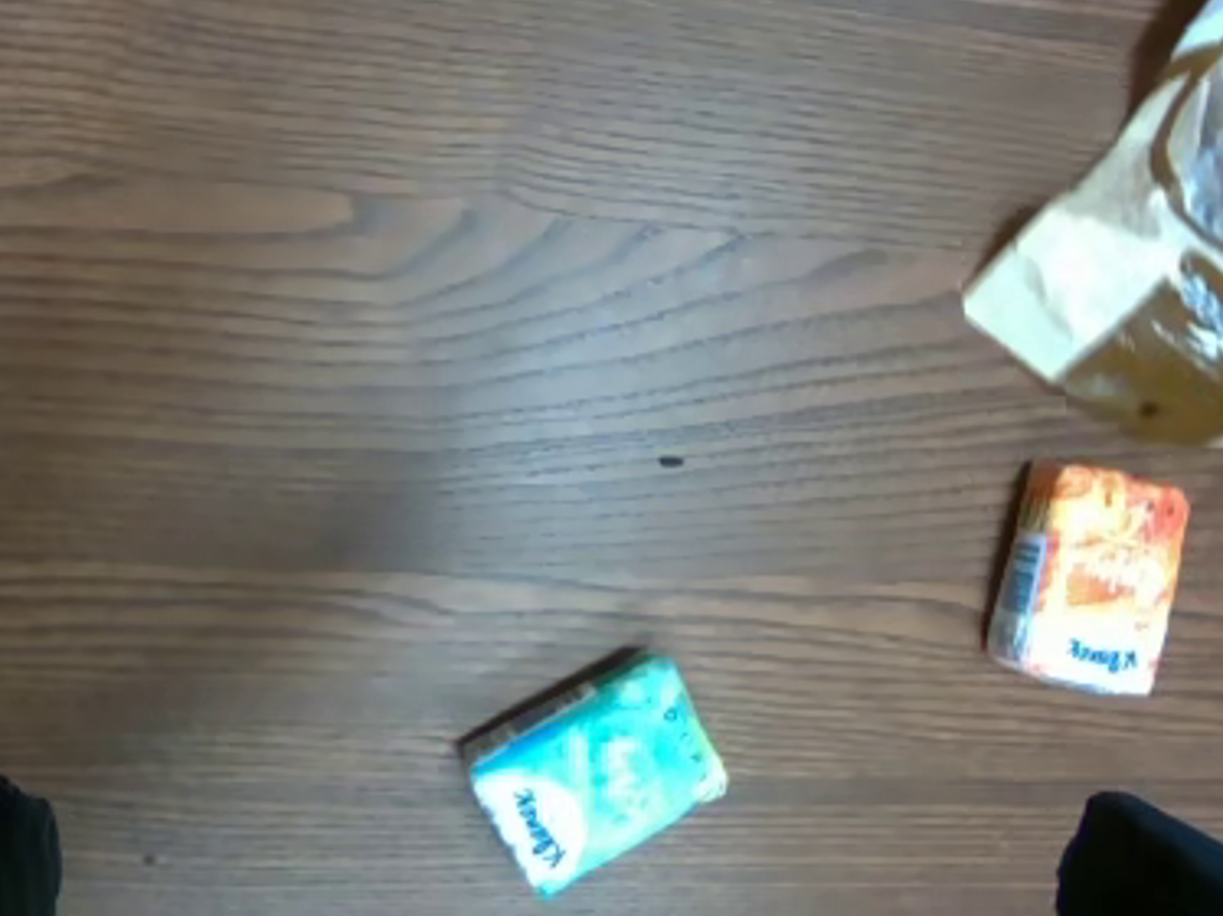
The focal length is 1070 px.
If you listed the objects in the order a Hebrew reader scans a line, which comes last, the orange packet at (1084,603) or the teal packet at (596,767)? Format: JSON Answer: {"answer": "the teal packet"}
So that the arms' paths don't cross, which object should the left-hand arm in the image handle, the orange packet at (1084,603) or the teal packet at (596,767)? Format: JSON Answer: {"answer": "the teal packet"}
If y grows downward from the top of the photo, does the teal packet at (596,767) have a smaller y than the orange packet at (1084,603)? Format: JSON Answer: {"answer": "no"}
